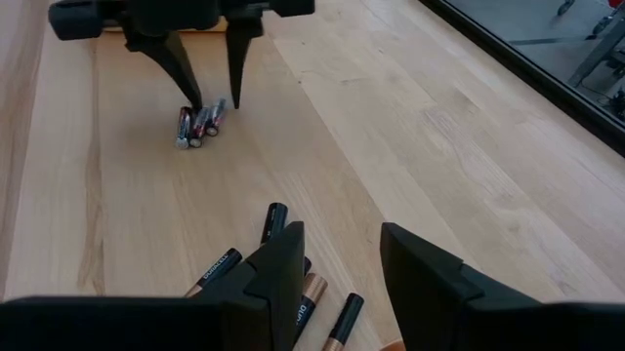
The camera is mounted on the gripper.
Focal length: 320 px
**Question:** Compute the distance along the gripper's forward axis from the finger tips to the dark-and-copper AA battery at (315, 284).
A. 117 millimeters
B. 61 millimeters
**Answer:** B. 61 millimeters

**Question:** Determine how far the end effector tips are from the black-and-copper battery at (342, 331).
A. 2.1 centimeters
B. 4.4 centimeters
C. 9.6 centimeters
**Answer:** C. 9.6 centimeters

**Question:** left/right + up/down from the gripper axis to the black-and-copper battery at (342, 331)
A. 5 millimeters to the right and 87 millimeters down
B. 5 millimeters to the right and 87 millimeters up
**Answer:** A. 5 millimeters to the right and 87 millimeters down

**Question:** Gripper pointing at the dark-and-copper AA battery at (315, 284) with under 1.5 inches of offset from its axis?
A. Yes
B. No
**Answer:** B. No

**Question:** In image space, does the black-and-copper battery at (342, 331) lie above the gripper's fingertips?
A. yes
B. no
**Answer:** B. no

